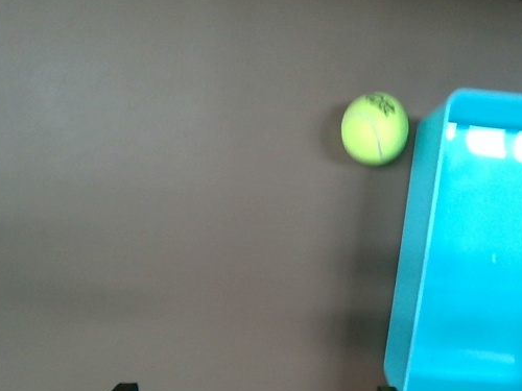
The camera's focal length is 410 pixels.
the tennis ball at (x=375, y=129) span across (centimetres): 6.8
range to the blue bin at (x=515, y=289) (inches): 19.0
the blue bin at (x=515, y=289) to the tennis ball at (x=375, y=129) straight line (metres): 0.268
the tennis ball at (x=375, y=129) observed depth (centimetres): 38.6
